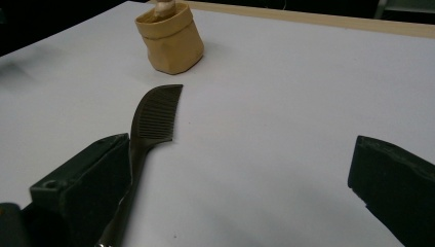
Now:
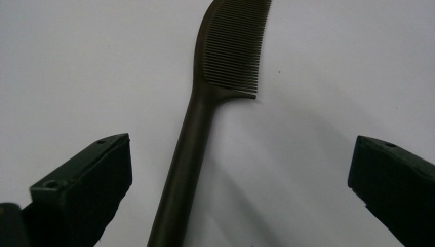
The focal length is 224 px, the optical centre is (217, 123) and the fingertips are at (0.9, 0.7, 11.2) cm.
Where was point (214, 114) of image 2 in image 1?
[146, 157]
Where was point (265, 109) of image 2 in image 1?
[180, 146]
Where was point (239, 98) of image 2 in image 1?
[162, 143]
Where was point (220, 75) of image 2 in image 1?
[148, 132]
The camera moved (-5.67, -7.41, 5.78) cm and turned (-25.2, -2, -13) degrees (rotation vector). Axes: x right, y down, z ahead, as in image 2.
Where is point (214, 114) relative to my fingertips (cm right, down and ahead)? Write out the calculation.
Match in image 1: (146, 157)
Lens distortion: small
Corrected for the turn = (146, 157) rotated by (25.2, 2, 13) degrees = (157, 40)
Disparity in y = 40 - 114 = -74 px
Pixels from centre = 40 - 123 = -83 px
Depth = (focal length · move down - pixels from centre · move ahead) / disparity = (224 · (-7.41) - (-83) · 5.78) / (-74) = (-1659.84 - (-479.74)) / (-74) = -1180.1 / (-74) = 15.9 cm
Right of the camera = (x - centre x) · depth / focal length = (214 - 217) · 15.9 / 224 = -0.2 cm
Down from the camera = (y - centre y) · depth / focal length = (114 - 123) · 15.9 / 224 = -0.6 cm
From the fingertips = (right, down, depth) - fingertips = (-0.2, -0.6, 15.9) - (0.9, 0.7, 11.2) = (-1.1, -1.3, 4.7) cm
If I closed now, would that point be between the fingertips? no
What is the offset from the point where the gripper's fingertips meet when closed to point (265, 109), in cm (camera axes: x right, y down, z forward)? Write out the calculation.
Match in image 1: (180, 146)
Lens distortion: small
Corrected for the turn = (180, 146) rotated by (25.2, 2, 13) degrees = (193, 37)
Disparity in x = 193 - 265 = -72 px
Pixels from centre = 193 - 217 = -24 px
Depth = (focal length · move right - pixels from centre · move ahead) / disparity = (224 · (-5.67) - (-24) · 5.78) / (-72) = (-1270.08 - (-138.72)) / (-72) = -1131.36 / (-72) = 15.7 cm
Right of the camera = (x - centre x) · depth / focal length = (265 - 217) · 15.7 / 224 = 3.4 cm
Down from the camera = (y - centre y) · depth / focal length = (109 - 123) · 15.7 / 224 = -1.0 cm
From the fingertips = (right, down, depth) - fingertips = (3.4, -1.0, 15.7) - (0.9, 0.7, 11.2) = (2.5, -1.7, 4.5) cm
If I closed now, would that point be between the fingertips? no
